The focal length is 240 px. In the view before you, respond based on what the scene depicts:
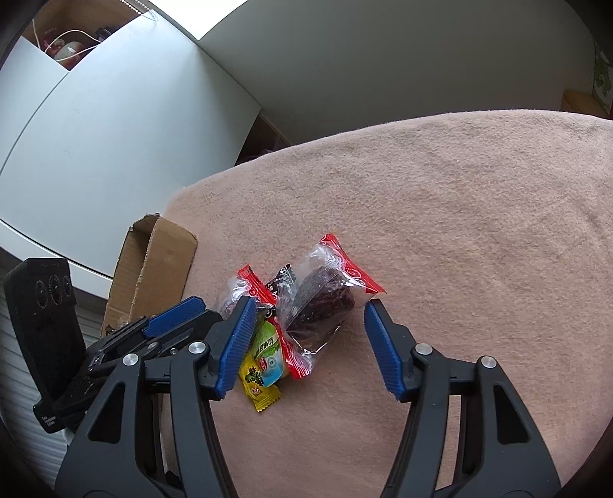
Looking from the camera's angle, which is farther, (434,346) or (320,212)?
(320,212)

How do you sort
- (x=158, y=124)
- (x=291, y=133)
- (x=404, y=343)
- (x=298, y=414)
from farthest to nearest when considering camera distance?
1. (x=291, y=133)
2. (x=158, y=124)
3. (x=298, y=414)
4. (x=404, y=343)

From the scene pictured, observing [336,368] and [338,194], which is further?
[338,194]

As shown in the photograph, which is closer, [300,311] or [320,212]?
[300,311]

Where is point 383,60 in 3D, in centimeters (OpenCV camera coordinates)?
(18.3, -43.8, 42.3)

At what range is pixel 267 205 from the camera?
0.723 ft

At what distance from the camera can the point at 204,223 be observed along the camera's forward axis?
28.1 cm

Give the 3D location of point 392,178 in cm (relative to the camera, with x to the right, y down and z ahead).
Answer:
(6.1, -4.6, 15.8)

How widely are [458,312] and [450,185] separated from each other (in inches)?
3.18

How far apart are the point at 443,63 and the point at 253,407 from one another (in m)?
0.701

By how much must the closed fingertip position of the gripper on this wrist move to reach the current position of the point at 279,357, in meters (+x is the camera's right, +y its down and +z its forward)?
(-0.018, 0.034, 0.002)

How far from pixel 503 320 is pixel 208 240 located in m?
0.283

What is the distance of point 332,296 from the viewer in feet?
0.385

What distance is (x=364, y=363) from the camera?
0.121 meters

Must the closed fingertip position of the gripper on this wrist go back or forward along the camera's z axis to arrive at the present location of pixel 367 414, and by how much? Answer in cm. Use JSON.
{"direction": "back", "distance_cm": 2.4}

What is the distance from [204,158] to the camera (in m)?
0.500

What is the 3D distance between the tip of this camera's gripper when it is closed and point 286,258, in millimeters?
61

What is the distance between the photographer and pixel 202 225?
0.282m

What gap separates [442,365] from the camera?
6.2cm

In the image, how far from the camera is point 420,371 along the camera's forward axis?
6.6 cm

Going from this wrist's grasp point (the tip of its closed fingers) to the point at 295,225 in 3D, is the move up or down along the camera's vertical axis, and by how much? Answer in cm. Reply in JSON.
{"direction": "up", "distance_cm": 5.0}

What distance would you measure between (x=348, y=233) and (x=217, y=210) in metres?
0.182

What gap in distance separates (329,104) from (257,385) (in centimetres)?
68.2

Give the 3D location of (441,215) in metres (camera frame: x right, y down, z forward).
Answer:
(0.083, -0.017, 0.129)

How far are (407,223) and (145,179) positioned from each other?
471 millimetres

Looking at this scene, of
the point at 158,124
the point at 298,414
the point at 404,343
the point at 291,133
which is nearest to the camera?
the point at 404,343

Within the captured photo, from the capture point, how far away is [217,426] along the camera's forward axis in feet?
0.491
